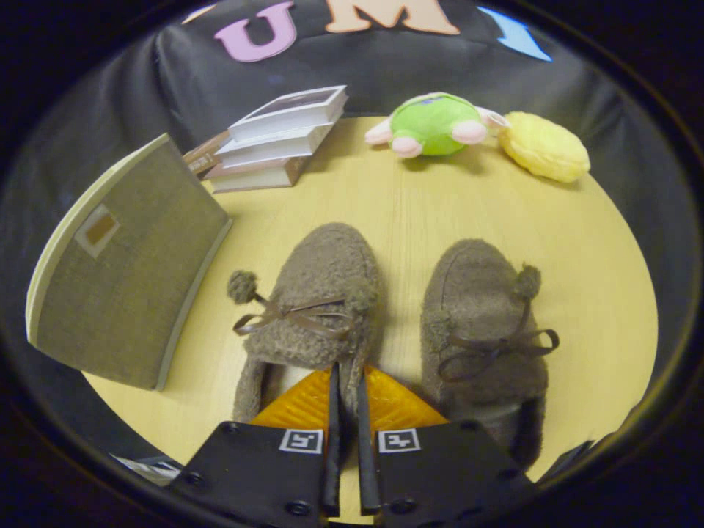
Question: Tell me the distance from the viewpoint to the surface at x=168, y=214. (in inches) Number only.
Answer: 7.7

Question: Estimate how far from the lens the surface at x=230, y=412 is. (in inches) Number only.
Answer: 6.4

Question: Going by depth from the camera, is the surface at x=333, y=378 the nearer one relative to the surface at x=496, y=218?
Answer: Yes.

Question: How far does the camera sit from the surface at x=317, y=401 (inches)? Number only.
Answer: 3.7

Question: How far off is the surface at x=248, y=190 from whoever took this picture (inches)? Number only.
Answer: 13.5

